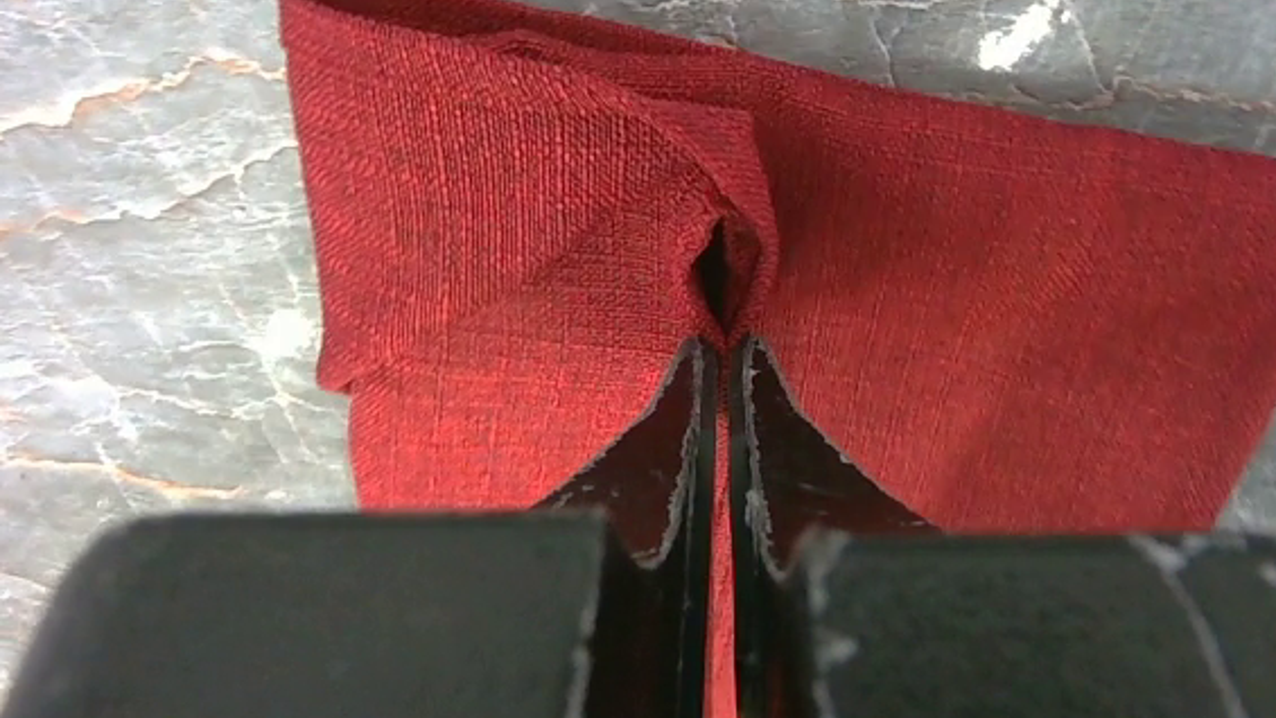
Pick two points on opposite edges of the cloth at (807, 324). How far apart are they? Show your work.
Actual size ≈ 16.7 cm
Edge pixels: (315, 227), (1268, 415)
Apparent size = √((1268 − 315)² + (415 − 227)²) = 971 px
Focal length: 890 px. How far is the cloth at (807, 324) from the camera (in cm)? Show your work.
Depth = focal length × actual size / apparent size = 890 × 16.7 / 971 = 15.3 cm
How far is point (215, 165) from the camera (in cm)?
16.4
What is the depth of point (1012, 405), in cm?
15.9
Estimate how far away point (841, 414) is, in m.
0.16
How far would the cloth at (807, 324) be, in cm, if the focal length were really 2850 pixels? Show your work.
Depth = focal length × actual size / apparent size = 2850 × 16.7 / 971 = 49.0 cm
